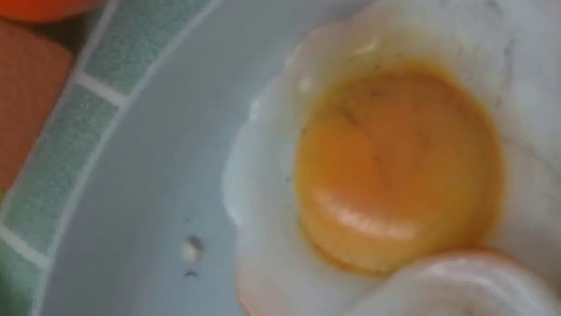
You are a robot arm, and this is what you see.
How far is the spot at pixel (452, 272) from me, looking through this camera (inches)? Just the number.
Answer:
5.3
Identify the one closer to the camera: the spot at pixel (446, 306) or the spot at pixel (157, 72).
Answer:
spot at pixel (446, 306)
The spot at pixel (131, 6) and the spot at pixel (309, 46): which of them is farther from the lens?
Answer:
spot at pixel (131, 6)
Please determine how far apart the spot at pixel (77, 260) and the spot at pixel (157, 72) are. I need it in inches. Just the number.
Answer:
1.6
